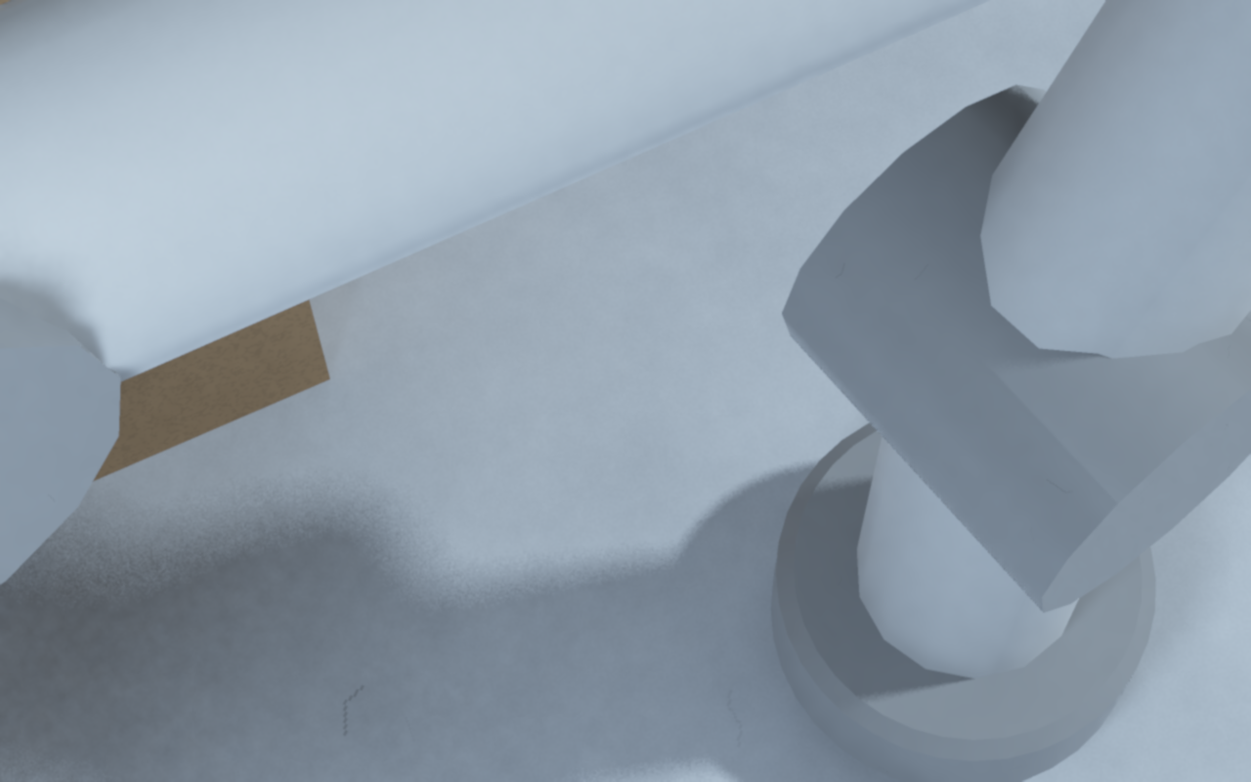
If you measured straight from the spot at (1195, 349) to the spot at (484, 590) with a ruler, what would you get?
=> Roughly 24.4 cm.
I want to know how far the spot at (262, 26) is from the camera.
=> I'd say 34.0 cm.
How distant is the spot at (110, 163) from the spot at (883, 87)?
=> It's about 41.5 cm.
When you look at this picture and think about how far things are from the camera, which would you say is nearer, the spot at (367, 194) or the spot at (883, 87)?
=> Going with the spot at (367, 194).
distance camera the spot at (484, 590)
=> Roughly 66.9 cm from the viewpoint.
Tell me how far into the scene the spot at (1195, 349) sits, measured from the camera.
=> Somewhere near 47.7 cm.
How far are the spot at (367, 194) and the spot at (777, 587) from each other?
=> Just about 30.6 cm.
Distance from camera: which is greater, the spot at (777, 587) or the spot at (110, 163)?
=> My answer is the spot at (777, 587).
